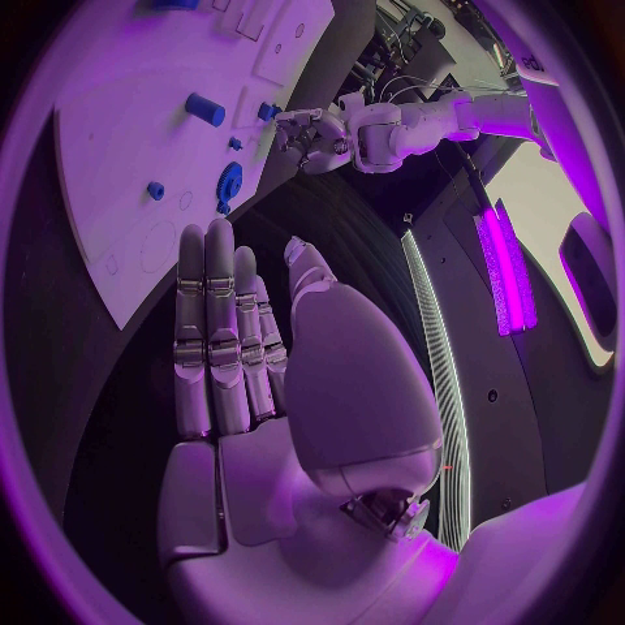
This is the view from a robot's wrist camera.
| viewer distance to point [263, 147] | 1.0 ft |
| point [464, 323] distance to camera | 4.9 ft |
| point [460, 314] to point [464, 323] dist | 0.4 ft |
